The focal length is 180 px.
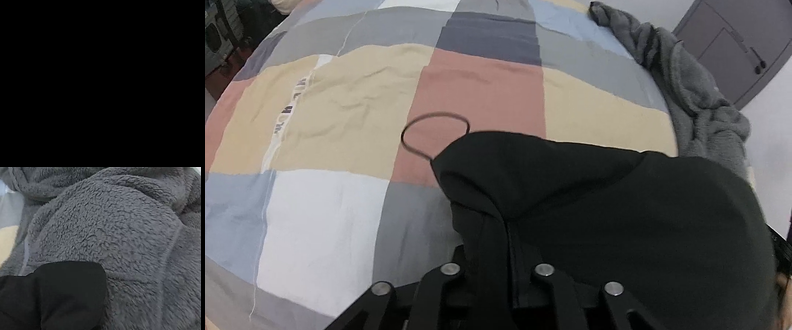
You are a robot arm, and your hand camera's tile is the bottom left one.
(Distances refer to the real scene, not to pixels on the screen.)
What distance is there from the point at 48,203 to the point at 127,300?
187 millimetres

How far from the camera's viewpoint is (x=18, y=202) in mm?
392

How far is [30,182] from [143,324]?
33.0 cm

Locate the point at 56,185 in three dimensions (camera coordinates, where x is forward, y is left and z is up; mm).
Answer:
(328, 77, 124)

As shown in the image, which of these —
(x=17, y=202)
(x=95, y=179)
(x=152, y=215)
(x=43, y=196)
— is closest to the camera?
(x=152, y=215)

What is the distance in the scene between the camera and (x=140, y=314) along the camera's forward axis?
0.479 feet

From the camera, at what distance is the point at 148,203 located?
8.37 inches

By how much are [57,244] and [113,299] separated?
8.8 cm

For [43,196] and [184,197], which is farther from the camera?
[43,196]

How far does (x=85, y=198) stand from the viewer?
8.58 inches

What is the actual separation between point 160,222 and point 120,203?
0.160 ft

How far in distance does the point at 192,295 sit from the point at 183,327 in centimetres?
2.9

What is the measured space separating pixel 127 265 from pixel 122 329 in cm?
5.6

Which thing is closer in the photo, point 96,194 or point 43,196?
point 96,194

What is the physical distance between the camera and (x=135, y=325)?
5.66 inches

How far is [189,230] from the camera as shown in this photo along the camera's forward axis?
0.203 metres

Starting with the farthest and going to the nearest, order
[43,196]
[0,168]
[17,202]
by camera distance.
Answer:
[0,168] → [17,202] → [43,196]

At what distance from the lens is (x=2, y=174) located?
469 mm

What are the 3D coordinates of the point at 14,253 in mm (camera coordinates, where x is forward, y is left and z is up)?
(252, 129, -5)

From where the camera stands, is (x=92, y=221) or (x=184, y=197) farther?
(x=184, y=197)

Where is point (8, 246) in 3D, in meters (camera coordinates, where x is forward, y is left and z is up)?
(0.295, 0.162, 0.009)

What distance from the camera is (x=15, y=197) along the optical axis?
0.410 metres

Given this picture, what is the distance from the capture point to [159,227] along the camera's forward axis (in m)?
0.189
